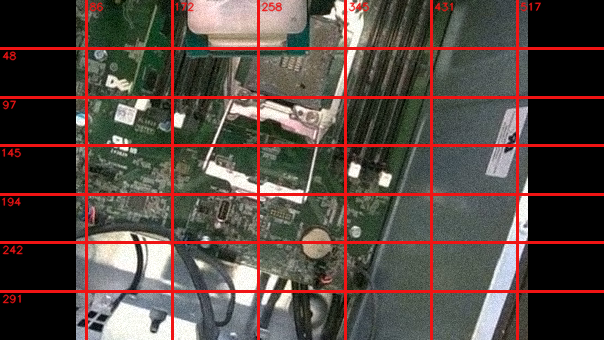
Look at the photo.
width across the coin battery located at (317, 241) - 2.2 cm.
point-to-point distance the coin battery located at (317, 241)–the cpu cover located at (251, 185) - 7.3 cm.
